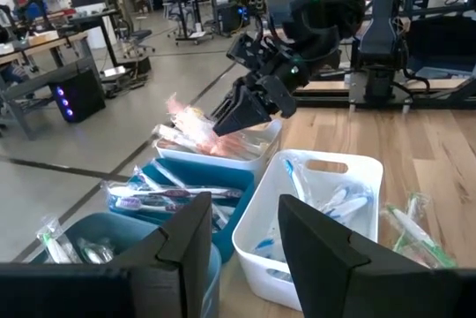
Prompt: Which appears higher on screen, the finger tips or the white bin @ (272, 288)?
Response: the finger tips

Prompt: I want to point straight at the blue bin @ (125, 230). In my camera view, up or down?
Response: down

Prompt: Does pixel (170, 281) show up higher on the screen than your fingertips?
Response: no

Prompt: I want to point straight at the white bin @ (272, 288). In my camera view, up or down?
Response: down

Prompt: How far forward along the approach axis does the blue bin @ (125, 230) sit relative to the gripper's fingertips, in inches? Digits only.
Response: 8.7

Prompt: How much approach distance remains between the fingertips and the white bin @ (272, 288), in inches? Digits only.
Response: 5.2

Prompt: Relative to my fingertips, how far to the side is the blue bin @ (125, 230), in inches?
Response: left by 5.3

